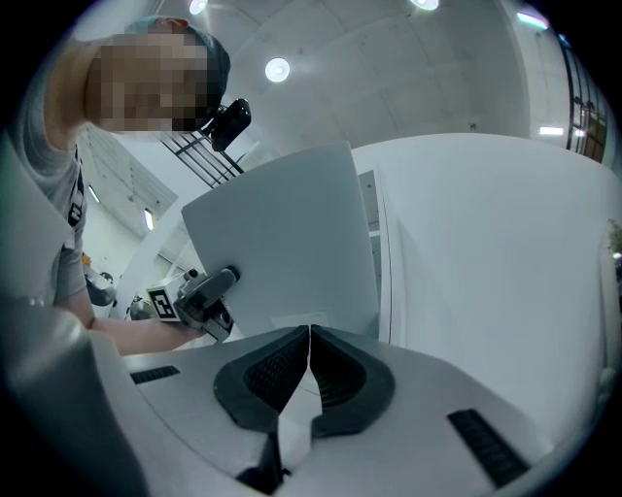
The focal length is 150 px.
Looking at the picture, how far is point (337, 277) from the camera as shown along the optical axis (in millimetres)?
189

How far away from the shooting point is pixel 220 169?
2248mm

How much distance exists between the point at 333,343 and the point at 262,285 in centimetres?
14.6

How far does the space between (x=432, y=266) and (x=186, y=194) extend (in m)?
2.498

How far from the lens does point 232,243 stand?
0.183 metres

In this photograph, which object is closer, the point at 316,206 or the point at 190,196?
the point at 316,206

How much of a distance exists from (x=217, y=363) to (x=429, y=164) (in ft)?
3.646

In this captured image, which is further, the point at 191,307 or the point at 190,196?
the point at 190,196

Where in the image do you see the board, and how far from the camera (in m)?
(281, 252), 0.183 m

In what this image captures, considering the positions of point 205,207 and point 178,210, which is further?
point 178,210

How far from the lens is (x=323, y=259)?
0.184m

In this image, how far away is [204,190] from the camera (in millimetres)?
1743

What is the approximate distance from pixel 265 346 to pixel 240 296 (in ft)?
0.514

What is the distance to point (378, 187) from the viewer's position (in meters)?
0.377

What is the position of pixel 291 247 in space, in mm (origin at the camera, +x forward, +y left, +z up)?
(181, 25, 5)

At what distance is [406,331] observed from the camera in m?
0.354

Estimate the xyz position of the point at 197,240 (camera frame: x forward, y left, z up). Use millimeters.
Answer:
(184, 167, 15)

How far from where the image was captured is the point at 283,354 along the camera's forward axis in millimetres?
72
